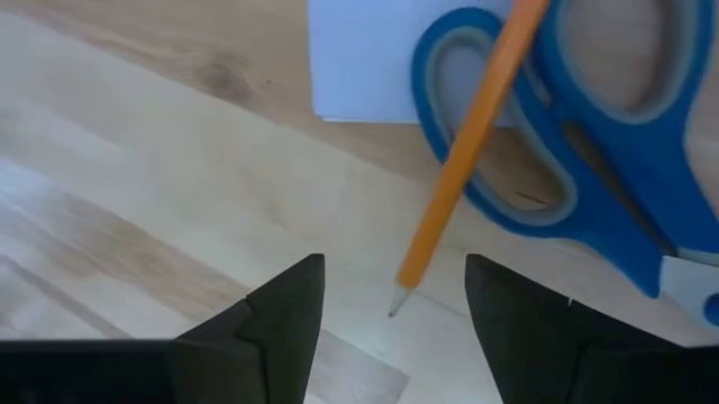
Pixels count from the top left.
Scanning the photo from its right edge to its left, does the centre come before or after the blue-handled scissors?
Answer:
after
If the gripper swept sideways toward the blue-handled scissors, which of its sides, right or left, would the gripper reach first, as seen from the camera?
Answer:
left
